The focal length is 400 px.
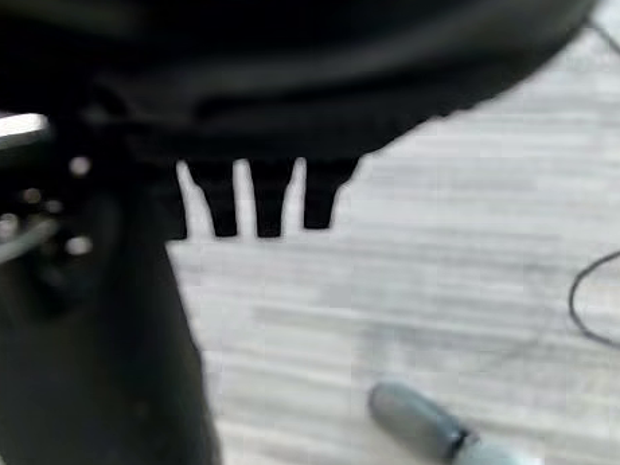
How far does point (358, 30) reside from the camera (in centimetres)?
4.8

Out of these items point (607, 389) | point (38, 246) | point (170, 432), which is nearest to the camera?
point (38, 246)

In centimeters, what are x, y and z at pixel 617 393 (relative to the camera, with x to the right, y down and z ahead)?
(39.4, 20.8, 56.7)

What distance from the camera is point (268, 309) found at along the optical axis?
666 mm

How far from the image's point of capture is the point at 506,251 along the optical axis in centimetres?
64.7

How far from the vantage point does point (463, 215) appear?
0.675 meters

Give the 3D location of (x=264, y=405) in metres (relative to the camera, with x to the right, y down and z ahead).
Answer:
(-0.071, 0.265, 0.615)

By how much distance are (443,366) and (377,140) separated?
23.70 inches

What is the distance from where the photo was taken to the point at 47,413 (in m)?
0.063

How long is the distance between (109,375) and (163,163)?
37 mm

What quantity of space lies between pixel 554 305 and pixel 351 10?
2.196 ft

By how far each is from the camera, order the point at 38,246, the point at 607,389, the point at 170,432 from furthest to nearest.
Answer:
the point at 607,389, the point at 170,432, the point at 38,246

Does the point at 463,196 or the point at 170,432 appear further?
the point at 463,196

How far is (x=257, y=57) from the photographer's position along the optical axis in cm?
4.9

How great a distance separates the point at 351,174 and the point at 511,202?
622 mm

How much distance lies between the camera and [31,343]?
0.057m

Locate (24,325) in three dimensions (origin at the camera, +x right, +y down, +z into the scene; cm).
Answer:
(-4.2, 1.4, 5.5)

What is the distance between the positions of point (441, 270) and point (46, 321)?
642mm

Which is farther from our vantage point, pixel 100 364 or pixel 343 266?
pixel 343 266

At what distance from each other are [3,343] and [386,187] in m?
0.683

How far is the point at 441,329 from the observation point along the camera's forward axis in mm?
622

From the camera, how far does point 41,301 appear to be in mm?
56
